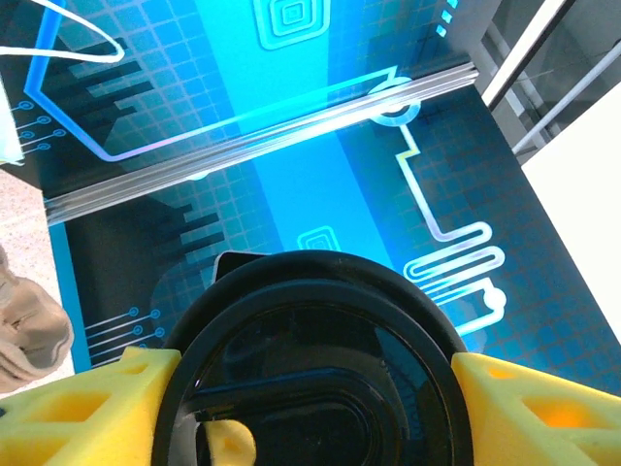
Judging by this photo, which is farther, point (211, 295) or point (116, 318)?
point (116, 318)

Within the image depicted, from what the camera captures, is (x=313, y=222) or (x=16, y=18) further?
(x=313, y=222)

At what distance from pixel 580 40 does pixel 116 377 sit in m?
2.96

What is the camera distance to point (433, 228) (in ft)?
2.49

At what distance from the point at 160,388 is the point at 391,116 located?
825mm

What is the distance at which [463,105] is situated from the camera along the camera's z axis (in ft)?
2.72

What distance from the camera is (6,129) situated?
229 millimetres

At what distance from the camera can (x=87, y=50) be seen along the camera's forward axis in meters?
0.49

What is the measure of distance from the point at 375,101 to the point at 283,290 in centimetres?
79.4

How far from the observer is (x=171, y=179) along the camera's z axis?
0.79 m

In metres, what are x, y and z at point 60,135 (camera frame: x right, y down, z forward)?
(-0.409, -0.159, 0.612)

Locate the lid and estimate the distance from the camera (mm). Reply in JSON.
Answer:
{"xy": [311, 330], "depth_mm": 91}

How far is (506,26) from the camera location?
274.0 cm

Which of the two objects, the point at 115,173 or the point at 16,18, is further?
the point at 115,173

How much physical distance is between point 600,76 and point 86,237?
2.75 meters

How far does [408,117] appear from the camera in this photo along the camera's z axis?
823 mm

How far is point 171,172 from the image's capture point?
30.98 inches

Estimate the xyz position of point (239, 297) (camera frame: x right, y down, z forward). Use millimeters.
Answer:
(-18, 17, 98)
